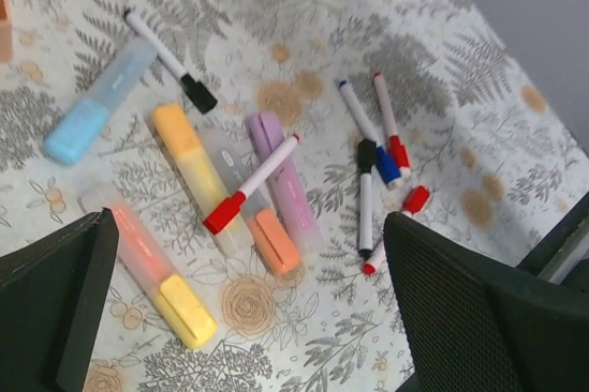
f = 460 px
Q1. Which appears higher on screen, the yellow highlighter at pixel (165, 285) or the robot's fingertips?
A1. the robot's fingertips

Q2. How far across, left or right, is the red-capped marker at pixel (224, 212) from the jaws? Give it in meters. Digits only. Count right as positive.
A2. -0.017

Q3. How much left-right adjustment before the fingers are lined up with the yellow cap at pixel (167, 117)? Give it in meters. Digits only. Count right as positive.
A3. -0.059

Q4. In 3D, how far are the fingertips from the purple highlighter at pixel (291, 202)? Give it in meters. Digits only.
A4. 0.198

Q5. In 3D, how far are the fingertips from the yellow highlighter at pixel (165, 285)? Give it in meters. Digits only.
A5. 0.151

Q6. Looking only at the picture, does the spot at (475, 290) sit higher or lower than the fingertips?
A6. lower

